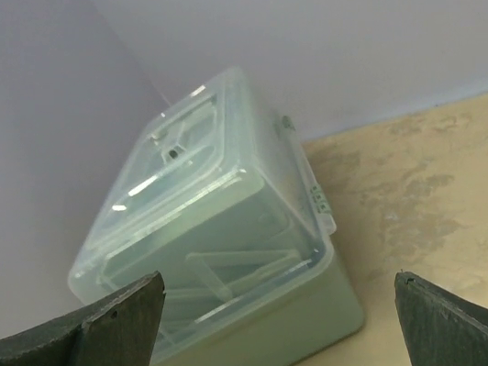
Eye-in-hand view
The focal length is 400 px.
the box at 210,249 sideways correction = left 57 mm
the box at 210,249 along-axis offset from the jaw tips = 114 mm
